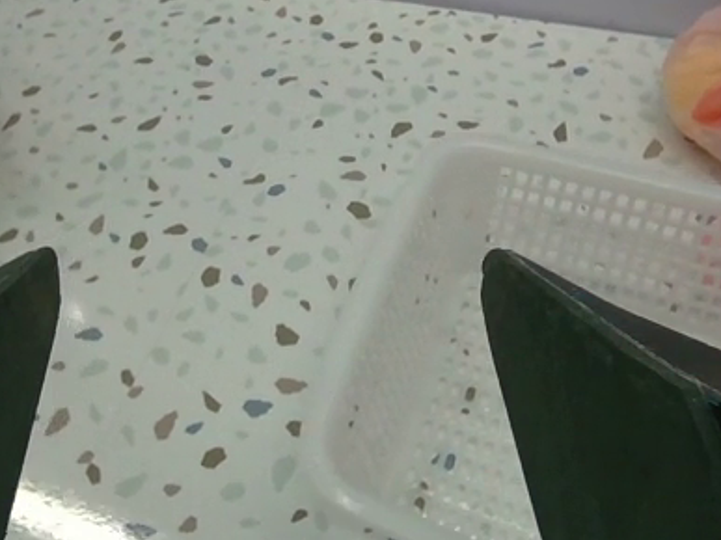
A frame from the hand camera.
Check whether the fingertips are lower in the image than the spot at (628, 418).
No.
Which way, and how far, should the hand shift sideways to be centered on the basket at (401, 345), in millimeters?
Maybe 77 millimeters to the right.
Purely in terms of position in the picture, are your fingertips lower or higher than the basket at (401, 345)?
The fingertips are higher in the picture.
